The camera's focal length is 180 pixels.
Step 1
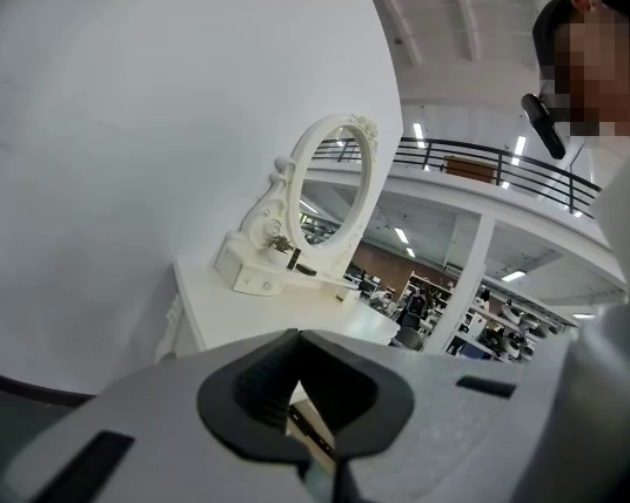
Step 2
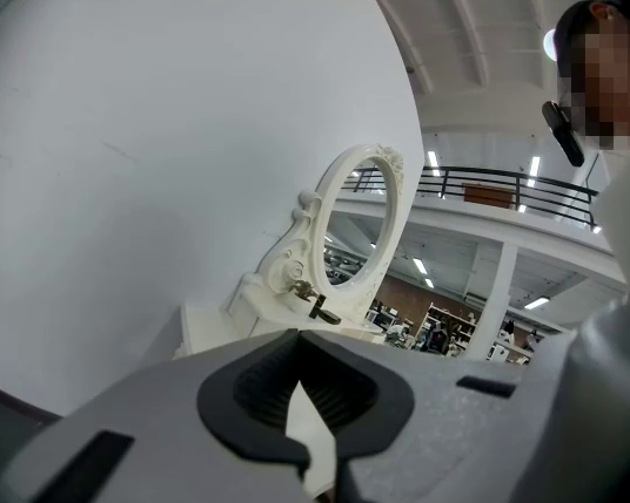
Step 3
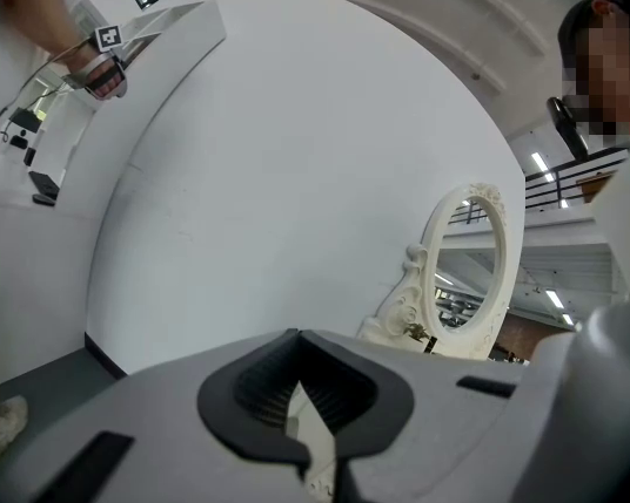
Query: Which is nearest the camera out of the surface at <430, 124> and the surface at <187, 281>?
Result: the surface at <187, 281>
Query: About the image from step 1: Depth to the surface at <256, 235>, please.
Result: approx. 539mm
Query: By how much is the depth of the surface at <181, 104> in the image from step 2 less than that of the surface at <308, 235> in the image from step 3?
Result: 315mm
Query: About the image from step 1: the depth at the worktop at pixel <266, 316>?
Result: approx. 403mm
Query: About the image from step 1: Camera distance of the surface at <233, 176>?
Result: approx. 452mm
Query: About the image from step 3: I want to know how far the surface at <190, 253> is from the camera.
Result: approx. 508mm
